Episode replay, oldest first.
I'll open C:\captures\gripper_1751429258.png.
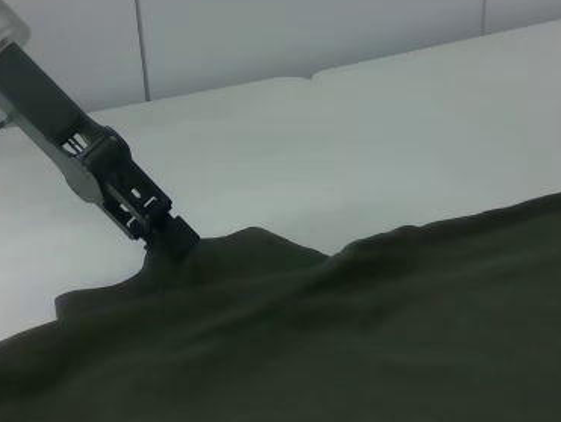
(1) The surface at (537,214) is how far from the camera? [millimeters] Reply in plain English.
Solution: It's roughly 612 millimetres from the lens.
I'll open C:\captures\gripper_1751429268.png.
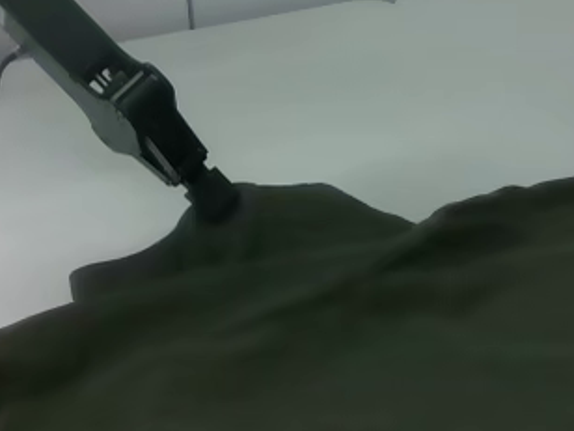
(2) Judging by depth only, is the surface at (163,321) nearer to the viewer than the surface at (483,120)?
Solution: Yes
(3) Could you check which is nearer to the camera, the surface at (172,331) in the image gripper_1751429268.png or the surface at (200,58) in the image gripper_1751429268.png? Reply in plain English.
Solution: It looks like the surface at (172,331) in the image gripper_1751429268.png is nearer.
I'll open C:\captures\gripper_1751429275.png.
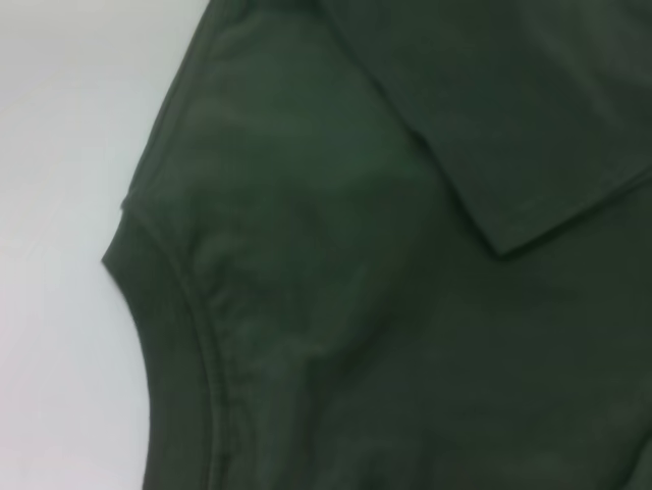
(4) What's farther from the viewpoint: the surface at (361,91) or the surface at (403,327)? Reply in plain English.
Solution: The surface at (361,91), it's more distant.
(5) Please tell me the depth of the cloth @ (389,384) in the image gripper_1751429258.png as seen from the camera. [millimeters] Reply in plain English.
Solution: The camera is 453 millimetres from the cloth @ (389,384) in the image gripper_1751429258.png.
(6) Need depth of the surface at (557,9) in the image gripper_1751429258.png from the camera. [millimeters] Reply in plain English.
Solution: Close to 1042 millimetres.
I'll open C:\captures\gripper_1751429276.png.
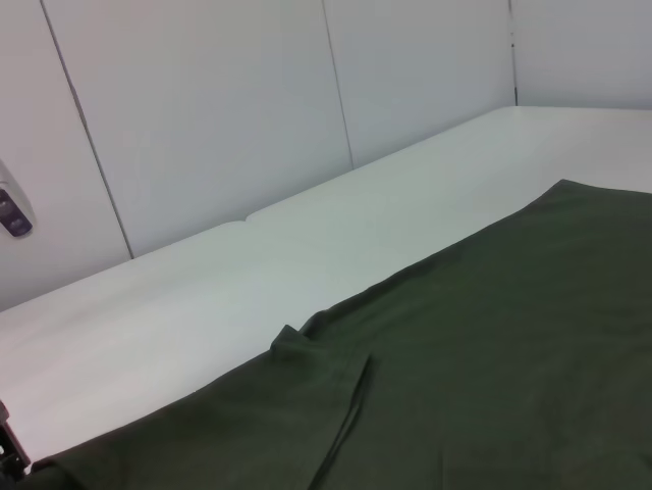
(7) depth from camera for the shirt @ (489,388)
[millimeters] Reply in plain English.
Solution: Approximately 429 millimetres.
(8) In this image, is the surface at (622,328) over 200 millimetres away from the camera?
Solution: Yes
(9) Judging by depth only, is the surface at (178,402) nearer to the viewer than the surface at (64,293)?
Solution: Yes
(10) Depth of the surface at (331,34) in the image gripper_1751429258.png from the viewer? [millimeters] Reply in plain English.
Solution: 937 millimetres, roughly.
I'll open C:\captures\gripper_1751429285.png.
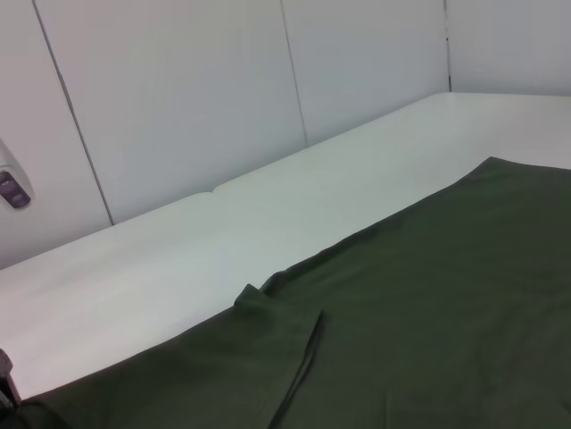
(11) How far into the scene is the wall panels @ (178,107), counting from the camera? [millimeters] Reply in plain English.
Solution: Maybe 853 millimetres.
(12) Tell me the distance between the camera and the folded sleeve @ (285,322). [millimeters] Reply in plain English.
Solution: 483 millimetres from the camera.
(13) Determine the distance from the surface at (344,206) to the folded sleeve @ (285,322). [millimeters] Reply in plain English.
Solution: I get 266 millimetres.
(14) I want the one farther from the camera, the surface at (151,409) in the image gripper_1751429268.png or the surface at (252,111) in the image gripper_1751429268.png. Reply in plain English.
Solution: It's the surface at (252,111) in the image gripper_1751429268.png.
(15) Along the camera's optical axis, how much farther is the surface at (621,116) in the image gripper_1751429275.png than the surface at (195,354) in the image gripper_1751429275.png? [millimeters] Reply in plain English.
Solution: It's 81 millimetres farther away.
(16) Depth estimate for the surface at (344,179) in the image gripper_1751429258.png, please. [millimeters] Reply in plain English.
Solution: 684 millimetres or so.
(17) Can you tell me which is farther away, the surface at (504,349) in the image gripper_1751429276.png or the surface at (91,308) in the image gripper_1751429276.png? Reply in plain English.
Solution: I'd go with the surface at (91,308) in the image gripper_1751429276.png.
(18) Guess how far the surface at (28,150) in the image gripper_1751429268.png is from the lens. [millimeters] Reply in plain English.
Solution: Roughly 688 millimetres from the viewpoint.
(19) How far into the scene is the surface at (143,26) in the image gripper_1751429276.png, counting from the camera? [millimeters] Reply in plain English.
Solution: Looks like 776 millimetres.
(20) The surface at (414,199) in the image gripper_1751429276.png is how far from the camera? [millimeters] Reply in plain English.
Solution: 821 millimetres.
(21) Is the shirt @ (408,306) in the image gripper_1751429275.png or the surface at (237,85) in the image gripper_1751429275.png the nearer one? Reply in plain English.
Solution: The shirt @ (408,306) in the image gripper_1751429275.png sits closer.
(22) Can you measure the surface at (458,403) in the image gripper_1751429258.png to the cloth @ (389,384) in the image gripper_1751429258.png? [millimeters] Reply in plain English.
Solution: Straight line: 34 millimetres.
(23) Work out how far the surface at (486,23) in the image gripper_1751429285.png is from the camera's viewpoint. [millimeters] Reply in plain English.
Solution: 1046 millimetres from the camera.
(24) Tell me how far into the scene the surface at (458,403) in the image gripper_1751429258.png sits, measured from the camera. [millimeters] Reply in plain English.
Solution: The camera is 442 millimetres from the surface at (458,403) in the image gripper_1751429258.png.
